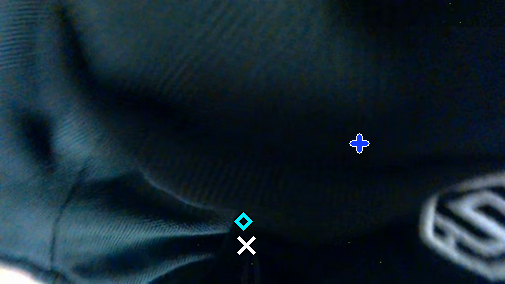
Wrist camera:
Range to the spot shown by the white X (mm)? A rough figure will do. about 69 millimetres
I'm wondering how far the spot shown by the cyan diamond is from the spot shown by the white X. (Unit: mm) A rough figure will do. about 16 millimetres
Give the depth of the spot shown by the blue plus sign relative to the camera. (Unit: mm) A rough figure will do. about 79 millimetres
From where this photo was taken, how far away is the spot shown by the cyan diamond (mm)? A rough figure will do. about 84 millimetres
